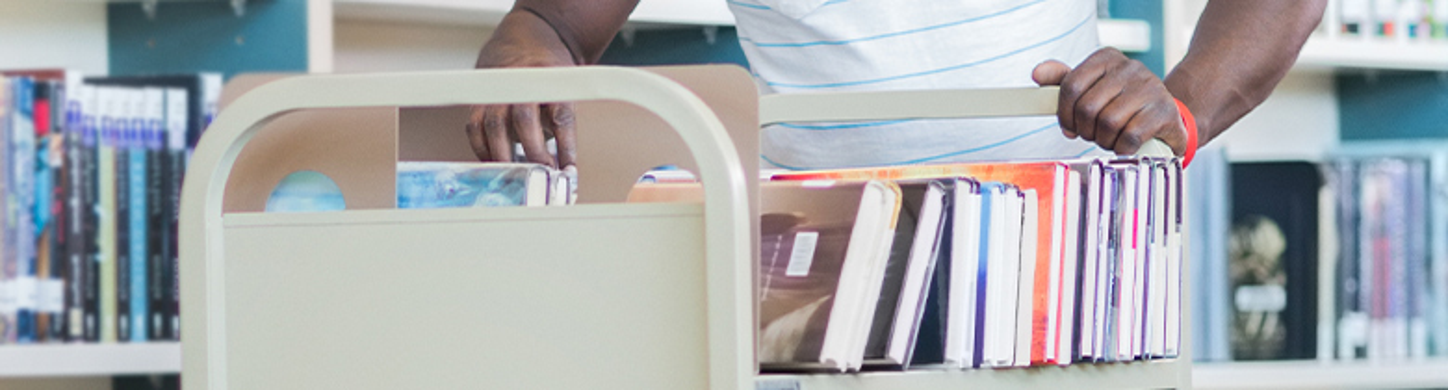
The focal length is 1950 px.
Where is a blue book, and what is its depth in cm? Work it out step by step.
Pixel: (136, 216)
Opposite edges: (136, 340), (142, 95)
Size in the image = √((142 − 136)² + (340 − 95)²) = 245 px
Real size ≈ 22.3 cm
Distance from the camera = focal length × real size / size in the image = 1950 × 22.3 / 245 = 177.5 cm
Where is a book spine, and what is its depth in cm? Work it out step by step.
Pixel: (23, 214)
Opposite edges: (23, 340), (25, 80)
Size in the image = √((25 − 23)² + (340 − 80)²) = 260 px
Real size ≈ 23.2 cm
Distance from the camera = focal length × real size / size in the image = 1950 × 23.2 / 260 = 174.0 cm
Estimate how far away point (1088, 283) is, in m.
1.146
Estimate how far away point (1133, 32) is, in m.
2.147
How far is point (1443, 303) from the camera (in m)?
2.230
